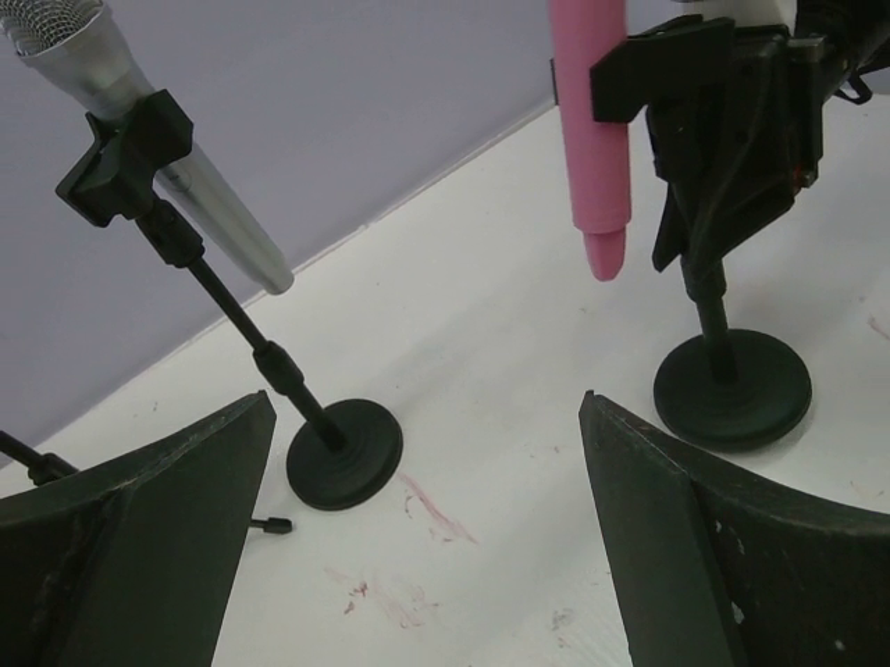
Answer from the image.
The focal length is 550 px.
In the left-right direction, how far is the pink microphone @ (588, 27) from the fingers (centimeters)? A rough figure will do. -> Right: 7 centimeters
Along the approach direction, how far must the gripper still advance to reach the pink microphone (centimeters)? A rough figure will do. -> 20 centimeters
